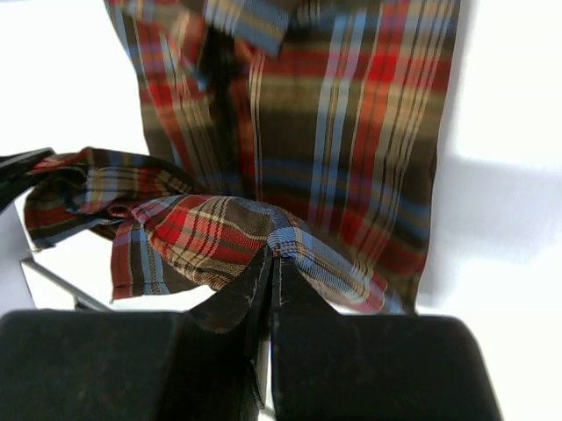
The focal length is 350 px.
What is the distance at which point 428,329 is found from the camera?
3.3cm

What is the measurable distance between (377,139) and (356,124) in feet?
0.06

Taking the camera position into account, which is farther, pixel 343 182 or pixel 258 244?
pixel 343 182

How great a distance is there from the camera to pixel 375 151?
0.23m

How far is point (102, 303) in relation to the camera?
0.58 metres

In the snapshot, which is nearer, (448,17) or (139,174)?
(448,17)

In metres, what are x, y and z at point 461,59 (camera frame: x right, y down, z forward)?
(0.098, -0.085, 0.194)

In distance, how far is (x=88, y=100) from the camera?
395 millimetres

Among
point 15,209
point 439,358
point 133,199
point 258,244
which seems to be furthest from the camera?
point 15,209

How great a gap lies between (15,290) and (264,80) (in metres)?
0.79

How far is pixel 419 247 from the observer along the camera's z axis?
239 millimetres

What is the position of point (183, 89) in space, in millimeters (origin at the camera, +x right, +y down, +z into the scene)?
(-86, -96, 277)

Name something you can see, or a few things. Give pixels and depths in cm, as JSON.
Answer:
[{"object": "plaid shirt", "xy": [351, 131], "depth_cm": 23.4}]

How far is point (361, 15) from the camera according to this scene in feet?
0.68

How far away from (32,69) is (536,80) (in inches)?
21.07

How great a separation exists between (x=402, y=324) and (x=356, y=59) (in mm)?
214

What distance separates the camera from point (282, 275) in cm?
10.4

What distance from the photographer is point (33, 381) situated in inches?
1.18
